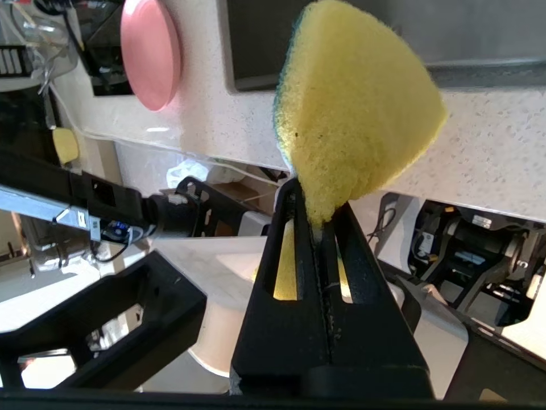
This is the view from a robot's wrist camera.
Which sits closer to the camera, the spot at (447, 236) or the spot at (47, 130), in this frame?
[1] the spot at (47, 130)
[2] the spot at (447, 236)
[2]
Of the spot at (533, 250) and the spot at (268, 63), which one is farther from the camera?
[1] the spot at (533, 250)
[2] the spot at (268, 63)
[1]
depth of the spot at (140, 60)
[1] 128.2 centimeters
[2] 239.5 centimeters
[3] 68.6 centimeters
[3]
